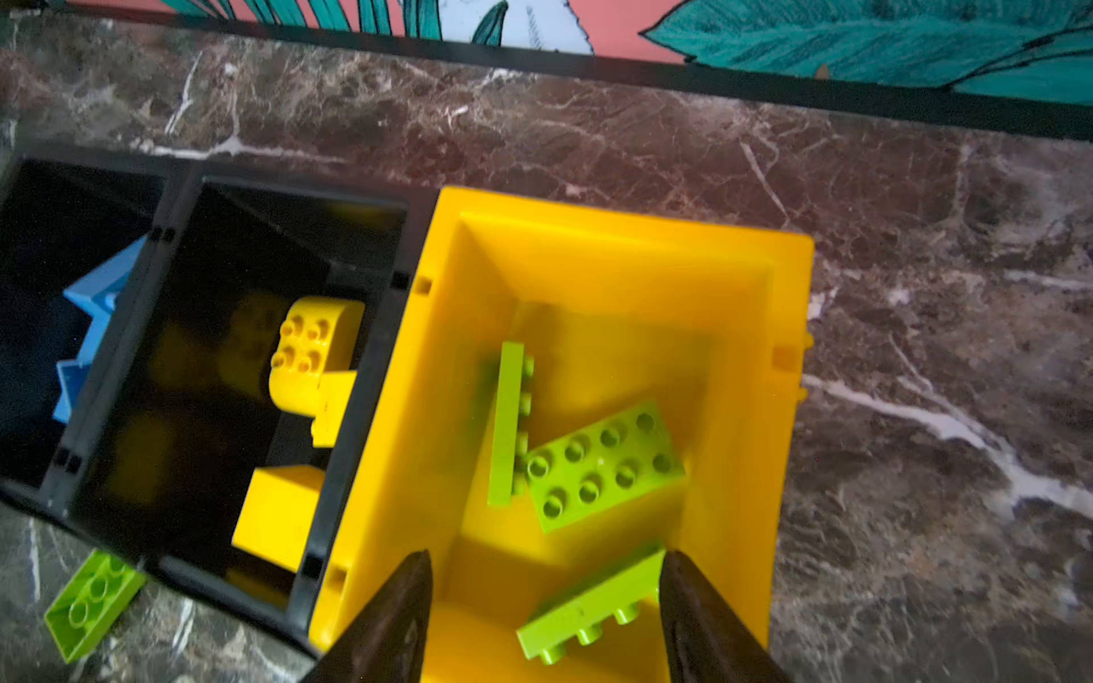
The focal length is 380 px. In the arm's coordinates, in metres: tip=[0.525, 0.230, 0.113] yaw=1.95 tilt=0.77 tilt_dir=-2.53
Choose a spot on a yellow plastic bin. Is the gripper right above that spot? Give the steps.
Yellow plastic bin: at (793, 308)
Where the gripper would land: (579, 525)
Gap right in the image ≈ 0.070 m
Gap up in the image ≈ 0.062 m
Image right, in the arm's axes = (cos(yaw), sin(yaw)) = (cos(1.95), sin(1.95)) = (-0.370, 0.929)
Image up, in the arm's axes = (-sin(yaw), cos(yaw)) = (-0.929, -0.370)
Move = gap right · image right + gap up · image up = 0.070 · (-0.370, 0.929) + 0.062 · (-0.929, -0.370) = (-0.083, 0.042) m
Goal = tip + move = (0.525, 0.230) + (-0.083, 0.042) = (0.442, 0.272) m
Distance to move = √((-0.083)² + 0.042²) = 0.093 m
Lined up (within 0.02 m)? 0.093 ≥ 0.02, so no
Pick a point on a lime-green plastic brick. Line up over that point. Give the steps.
Lime-green plastic brick: at (591, 609)
Where the gripper would land: (579, 525)
Gap right in the image ≈ 0.007 m
Gap up in the image ≈ -0.024 m
Image right, in the arm's axes = (cos(yaw), sin(yaw)) = (cos(1.95), sin(1.95)) = (-0.370, 0.929)
Image up, in the arm's axes = (-sin(yaw), cos(yaw)) = (-0.929, -0.370)
Move = gap right · image right + gap up · image up = 0.007 · (-0.370, 0.929) + (-0.024) · (-0.929, -0.370) = (0.020, 0.015) m
Goal = tip + move = (0.525, 0.230) + (0.020, 0.015) = (0.545, 0.245) m
Distance to move = √(0.020² + 0.015²) = 0.025 m
Lined up to begin with (within 0.02 m)? 0.025 ≥ 0.02, so no
